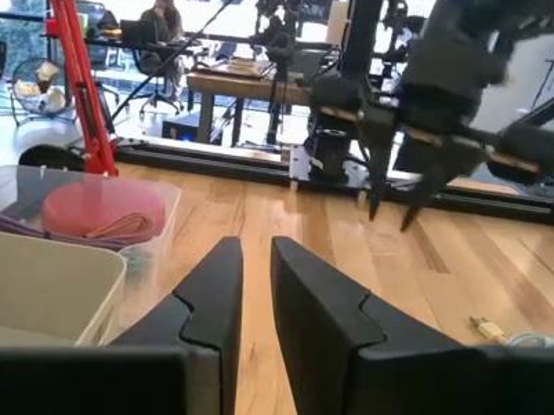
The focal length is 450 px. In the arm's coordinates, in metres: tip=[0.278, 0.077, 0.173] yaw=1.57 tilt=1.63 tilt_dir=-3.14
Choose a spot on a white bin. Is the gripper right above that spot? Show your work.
White bin: pixel (3, 290)
Going straight down, the gripper lands: below the picture
Error right in the picture ~ -0.167 m
Error up in the picture ~ 0.199 m
Picture right, in the arm's axes = (cos(yaw), sin(yaw)) = (cos(1.57), sin(1.57)) = (0.001, 1.000)
Picture up, in the arm's axes = (-sin(yaw), cos(yaw)) = (-1.000, 0.001)
Move = error right * picture right + error up * picture up = -0.167 * (0.001, 1.000) + 0.199 * (-1.000, 0.001) = (-0.199, -0.167) m
Target = tip + move = (0.278, 0.077) + (-0.199, -0.167) = (0.079, -0.090) m
Distance to move = sqrt((-0.199)**2 + (-0.167)**2) = 0.260 m
Lined up (within 0.02 m)? 0.260 >= 0.02, so no
